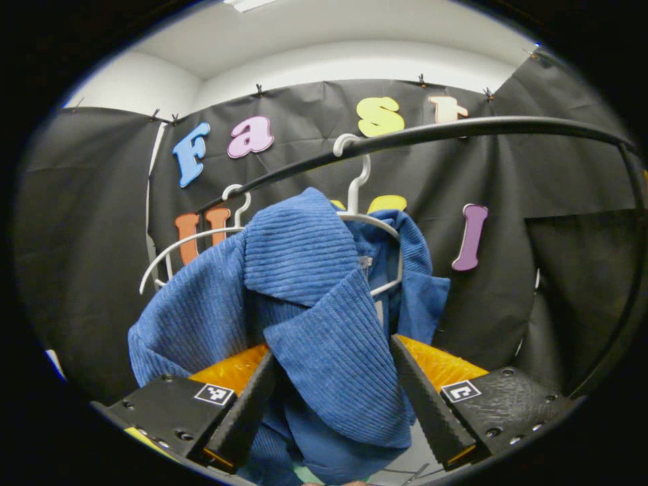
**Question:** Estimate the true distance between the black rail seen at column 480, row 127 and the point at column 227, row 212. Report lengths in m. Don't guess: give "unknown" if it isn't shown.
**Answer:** 0.811

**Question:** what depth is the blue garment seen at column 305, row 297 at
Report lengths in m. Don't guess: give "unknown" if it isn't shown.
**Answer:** 0.109

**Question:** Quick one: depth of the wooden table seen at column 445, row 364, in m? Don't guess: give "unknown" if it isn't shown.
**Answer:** unknown

